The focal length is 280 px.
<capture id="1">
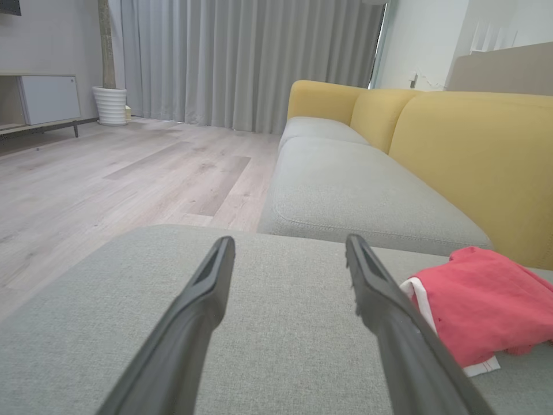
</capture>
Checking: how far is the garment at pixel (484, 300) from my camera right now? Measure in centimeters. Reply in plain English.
25cm, roughly.
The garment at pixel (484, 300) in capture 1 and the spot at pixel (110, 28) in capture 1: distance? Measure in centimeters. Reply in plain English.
approx 382cm
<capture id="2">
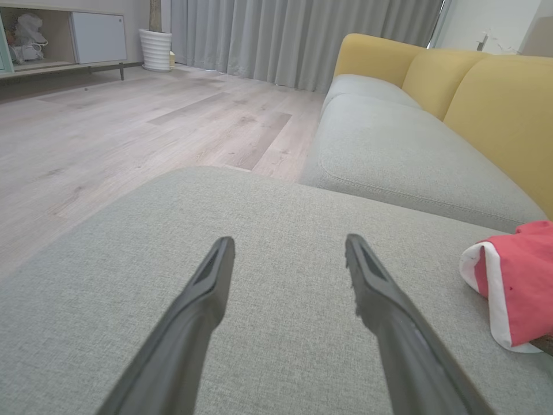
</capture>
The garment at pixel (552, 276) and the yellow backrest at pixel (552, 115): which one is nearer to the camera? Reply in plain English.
The closer one is the garment.
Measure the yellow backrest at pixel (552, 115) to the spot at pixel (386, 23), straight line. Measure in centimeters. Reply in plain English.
About 303cm, straight-line.
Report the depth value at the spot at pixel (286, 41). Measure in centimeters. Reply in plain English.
Depth: 339cm.
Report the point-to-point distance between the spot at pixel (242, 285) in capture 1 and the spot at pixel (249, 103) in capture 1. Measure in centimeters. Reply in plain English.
362cm
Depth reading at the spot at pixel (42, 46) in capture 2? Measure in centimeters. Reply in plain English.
Roughly 197cm from the viewpoint.
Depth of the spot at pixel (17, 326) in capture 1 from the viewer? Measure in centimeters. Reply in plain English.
I'd say 27cm.
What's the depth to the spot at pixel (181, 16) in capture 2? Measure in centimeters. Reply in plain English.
Roughly 348cm from the viewpoint.
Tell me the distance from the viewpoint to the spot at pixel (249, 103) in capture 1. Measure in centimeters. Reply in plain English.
Estimated at 366cm.
